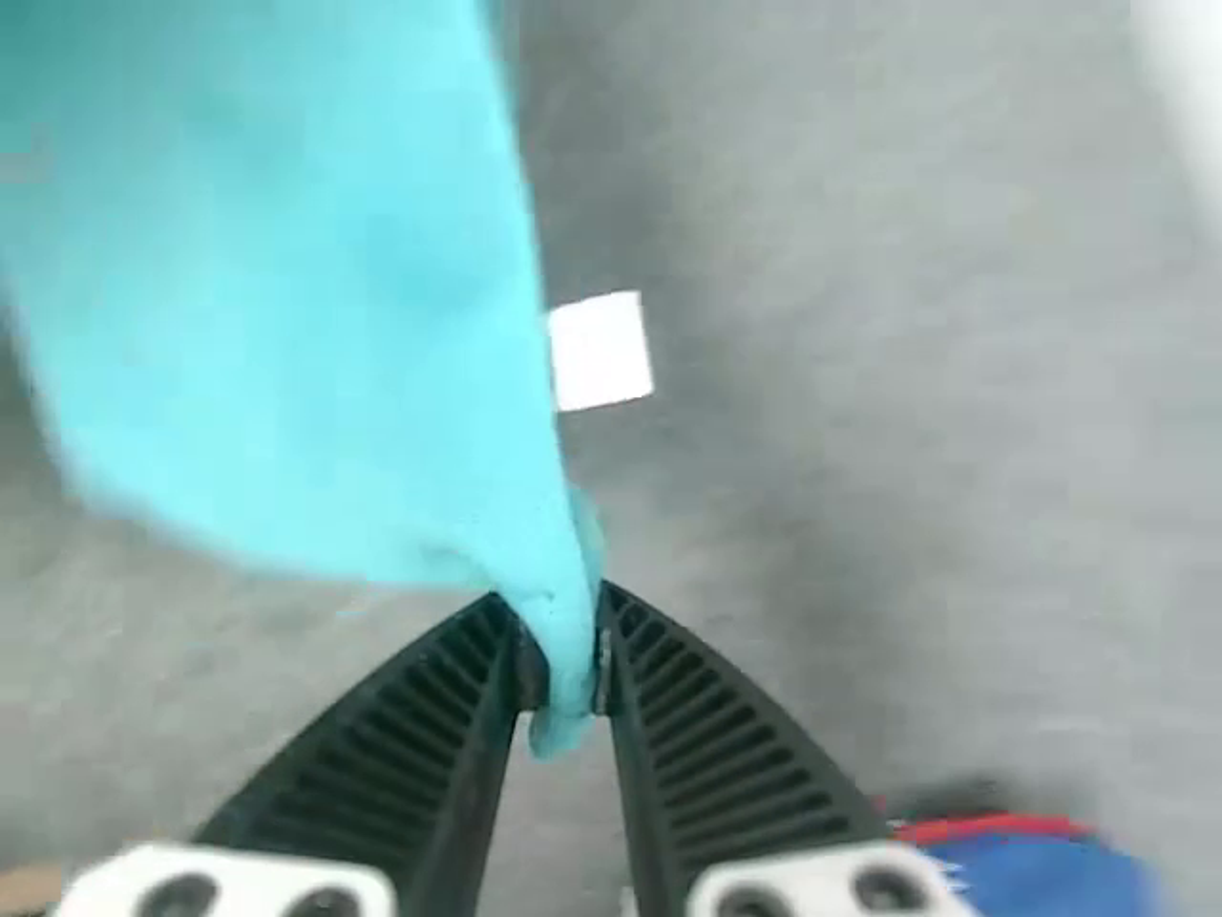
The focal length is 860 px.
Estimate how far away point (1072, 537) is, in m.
0.382
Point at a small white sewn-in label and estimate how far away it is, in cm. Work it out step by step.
Location: (602, 352)
Opposite edges: (590, 297), (607, 406)
Span in pixels = √((607 - 590)² + (406 - 297)²) = 110 px
Physical span ≈ 4.0 cm
Distance from the camera = focal length × physical span / span in pixels = 860 × 4.0 / 110 = 31.3 cm
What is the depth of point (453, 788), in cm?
8.9
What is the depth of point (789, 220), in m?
0.335
